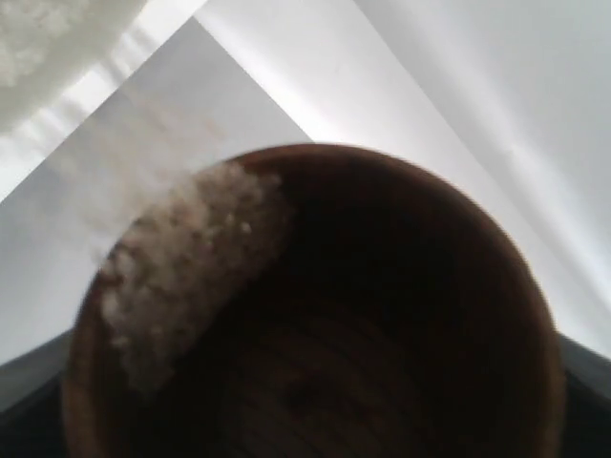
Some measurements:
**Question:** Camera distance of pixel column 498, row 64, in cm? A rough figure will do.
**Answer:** ~30 cm.

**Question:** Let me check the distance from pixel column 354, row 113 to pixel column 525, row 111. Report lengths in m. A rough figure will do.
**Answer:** ~0.11 m.

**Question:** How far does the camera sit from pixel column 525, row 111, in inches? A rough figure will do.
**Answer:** ~12 in.

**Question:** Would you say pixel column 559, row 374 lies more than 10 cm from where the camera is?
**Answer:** No.

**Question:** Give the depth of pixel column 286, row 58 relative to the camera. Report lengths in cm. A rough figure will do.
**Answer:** ~29 cm.

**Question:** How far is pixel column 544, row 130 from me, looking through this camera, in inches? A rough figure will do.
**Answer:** ~12 in.

